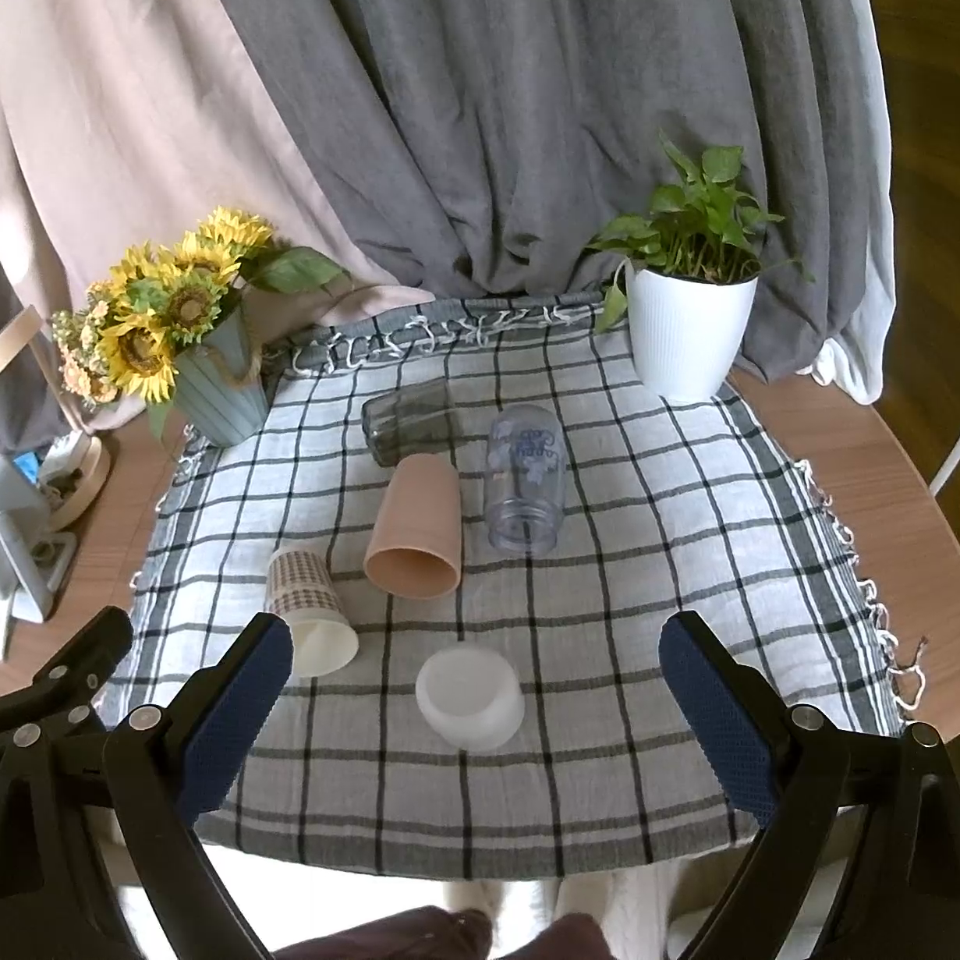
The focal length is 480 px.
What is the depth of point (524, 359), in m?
0.586
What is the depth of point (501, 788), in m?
0.279
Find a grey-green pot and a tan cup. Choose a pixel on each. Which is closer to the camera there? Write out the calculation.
Grey-green pot: pixel (219, 391), depth ≈ 49.8 cm
Tan cup: pixel (416, 528), depth ≈ 35.5 cm
Compare the depths: 35.5 < 49.8
Answer: tan cup
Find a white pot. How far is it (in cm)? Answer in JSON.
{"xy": [691, 337], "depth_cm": 42.7}
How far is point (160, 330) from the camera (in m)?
0.355
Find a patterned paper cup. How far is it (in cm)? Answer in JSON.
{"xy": [309, 610], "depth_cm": 32.3}
